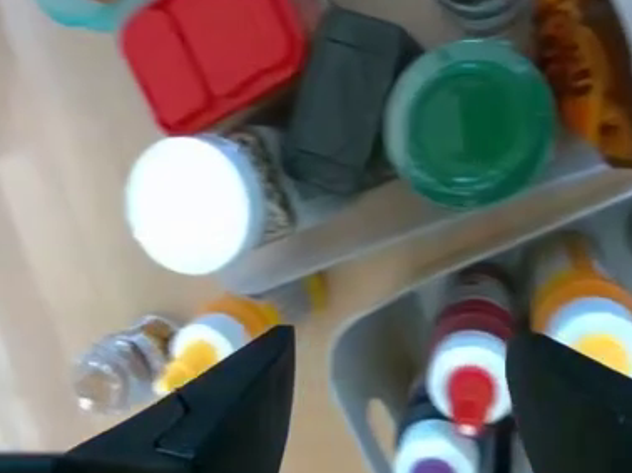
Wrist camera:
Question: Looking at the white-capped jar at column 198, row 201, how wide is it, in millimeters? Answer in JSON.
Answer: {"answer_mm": 52}

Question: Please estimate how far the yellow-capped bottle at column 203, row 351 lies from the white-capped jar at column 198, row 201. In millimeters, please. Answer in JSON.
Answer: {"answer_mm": 56}

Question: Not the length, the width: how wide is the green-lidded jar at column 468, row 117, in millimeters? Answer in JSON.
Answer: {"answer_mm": 46}

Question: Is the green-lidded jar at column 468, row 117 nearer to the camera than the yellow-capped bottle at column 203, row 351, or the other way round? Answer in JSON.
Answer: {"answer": "green-lidded jar"}

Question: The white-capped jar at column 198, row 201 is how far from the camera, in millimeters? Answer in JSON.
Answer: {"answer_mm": 173}

